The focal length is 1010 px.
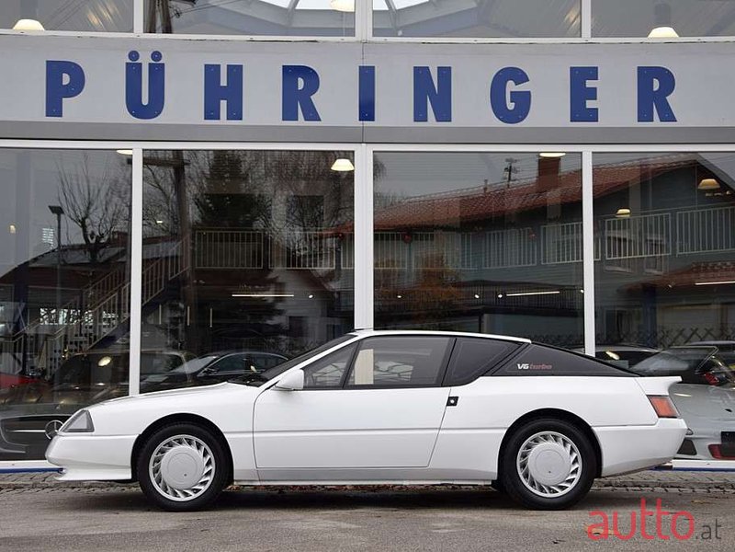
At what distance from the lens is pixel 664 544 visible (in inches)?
256

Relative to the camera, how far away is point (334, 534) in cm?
683

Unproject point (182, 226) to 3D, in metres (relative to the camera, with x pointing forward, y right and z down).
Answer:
(10.80, -1.98, -0.53)

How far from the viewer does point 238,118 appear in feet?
35.4

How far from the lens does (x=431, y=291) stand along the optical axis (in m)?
10.9

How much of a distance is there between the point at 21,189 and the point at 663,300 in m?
6.95

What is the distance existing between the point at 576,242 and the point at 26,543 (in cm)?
659

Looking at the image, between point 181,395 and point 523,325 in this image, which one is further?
point 523,325

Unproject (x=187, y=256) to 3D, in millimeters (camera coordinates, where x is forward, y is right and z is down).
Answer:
(10789, -1922, -211)

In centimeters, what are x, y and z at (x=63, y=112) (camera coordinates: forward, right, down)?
(1066, -321, -172)

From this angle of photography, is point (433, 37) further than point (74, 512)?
Yes

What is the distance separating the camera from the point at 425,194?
1098 cm

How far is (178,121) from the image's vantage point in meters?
10.8

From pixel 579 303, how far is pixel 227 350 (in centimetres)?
380

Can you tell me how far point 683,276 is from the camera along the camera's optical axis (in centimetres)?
1090

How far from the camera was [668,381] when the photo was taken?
26.5 ft

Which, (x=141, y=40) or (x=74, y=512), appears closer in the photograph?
(x=74, y=512)

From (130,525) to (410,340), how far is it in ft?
8.54

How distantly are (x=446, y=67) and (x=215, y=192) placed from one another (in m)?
2.84

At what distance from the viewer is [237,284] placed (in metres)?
10.8

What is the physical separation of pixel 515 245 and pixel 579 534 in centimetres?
456
